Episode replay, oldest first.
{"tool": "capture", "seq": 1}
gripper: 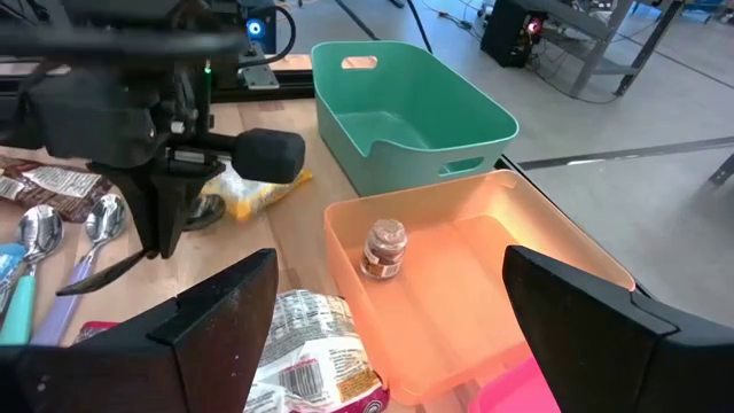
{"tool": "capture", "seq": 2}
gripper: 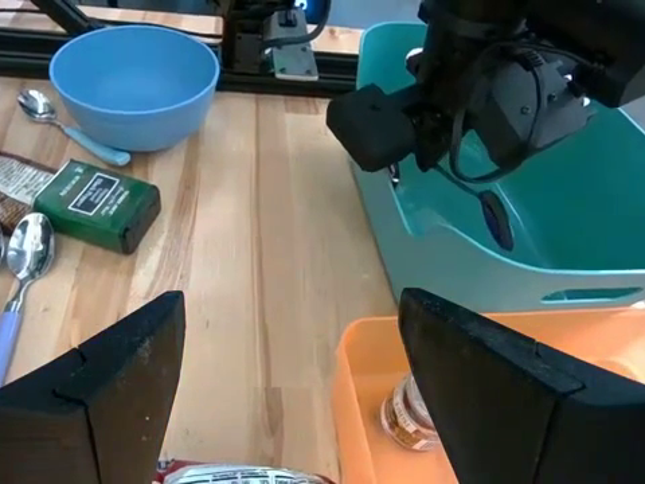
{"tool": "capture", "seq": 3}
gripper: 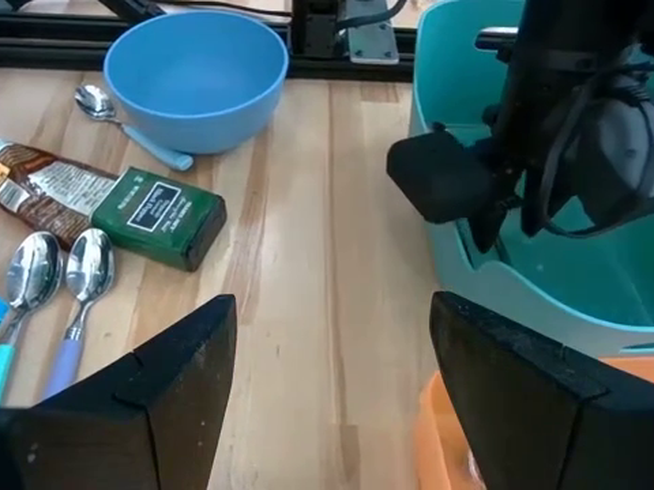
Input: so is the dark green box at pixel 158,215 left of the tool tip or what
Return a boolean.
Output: True
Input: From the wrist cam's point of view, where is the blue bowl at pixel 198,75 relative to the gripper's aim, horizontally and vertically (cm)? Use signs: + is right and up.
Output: (-11.0, +5.6)
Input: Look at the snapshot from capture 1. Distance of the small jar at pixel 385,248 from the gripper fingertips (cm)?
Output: 24.8
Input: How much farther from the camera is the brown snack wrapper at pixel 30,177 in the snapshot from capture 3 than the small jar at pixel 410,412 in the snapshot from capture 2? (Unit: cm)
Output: 9.6
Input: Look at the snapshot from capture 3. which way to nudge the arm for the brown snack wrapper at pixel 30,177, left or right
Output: left
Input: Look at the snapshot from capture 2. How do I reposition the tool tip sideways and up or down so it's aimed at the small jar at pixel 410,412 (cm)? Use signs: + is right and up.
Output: (+7.5, -12.6)
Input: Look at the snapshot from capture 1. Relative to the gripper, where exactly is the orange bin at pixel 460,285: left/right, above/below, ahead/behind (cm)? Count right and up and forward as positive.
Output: (+9.1, -16.7, +24.8)
